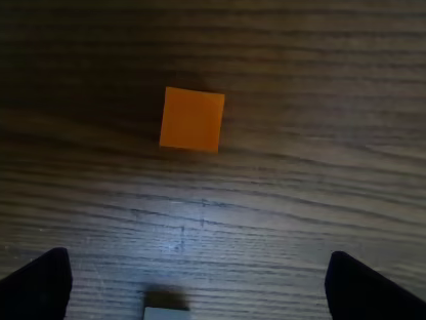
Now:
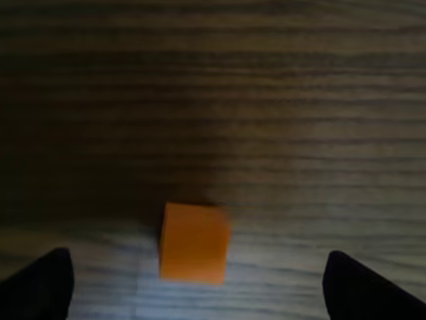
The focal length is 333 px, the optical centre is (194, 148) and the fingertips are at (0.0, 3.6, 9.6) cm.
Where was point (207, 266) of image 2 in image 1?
[202, 135]
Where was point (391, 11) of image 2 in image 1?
out of view
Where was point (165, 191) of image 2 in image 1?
[165, 78]
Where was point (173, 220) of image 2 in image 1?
[172, 97]
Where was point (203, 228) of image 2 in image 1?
[198, 100]
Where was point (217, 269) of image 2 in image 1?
[212, 133]
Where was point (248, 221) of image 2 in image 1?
[243, 109]
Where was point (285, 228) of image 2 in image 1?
[277, 116]
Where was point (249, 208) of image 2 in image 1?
[244, 95]
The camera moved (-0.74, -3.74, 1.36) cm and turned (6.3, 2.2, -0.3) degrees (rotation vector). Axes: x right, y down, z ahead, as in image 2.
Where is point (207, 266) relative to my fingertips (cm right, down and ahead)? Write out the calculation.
Match in image 1: (202, 135)
Lens distortion: small
Corrected for the turn = (202, 135) rotated by (-6.3, -2.2, 0.3) degrees = (189, 172)
Disparity in y = 172 - 266 = -94 px
Pixels from centre = 172 - 148 = 24 px
Depth = (focal length * move down - pixels from centre * move ahead) / disparity = (333 * (-3.74) - 24 * 1.36) / (-94) = (-1245.42 - 32.64) / (-94) = -1278.06 / (-94) = 13.6 cm
Right of the camera = (x - centre x) * depth / focal length = (207 - 194) * 13.6 / 333 = 0.5 cm
Down from the camera = (y - centre y) * depth / focal length = (266 - 148) * 13.6 / 333 = 4.8 cm
From the fingertips = (right, down, depth) - fingertips = (0.5, 4.8, 13.6) - (0.0, 3.6, 9.6) = (0.5, 1.2, 4.0) cm
Between the fingers? no
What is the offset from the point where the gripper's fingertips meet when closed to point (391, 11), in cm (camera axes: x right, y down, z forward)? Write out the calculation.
Match in image 1: out of view, so can't triangulate
Depth ≈ 17.3 cm
Right of the camera ≈ 10.4 cm
Down from the camera ≈ -7.2 cm
From the fingertips = (right, down, depth) - fingertips = (10.4, -7.2, 17.3) - (0.0, 3.6, 9.6) = (10.4, -10.8, 7.7) cm
Between the fingers? no
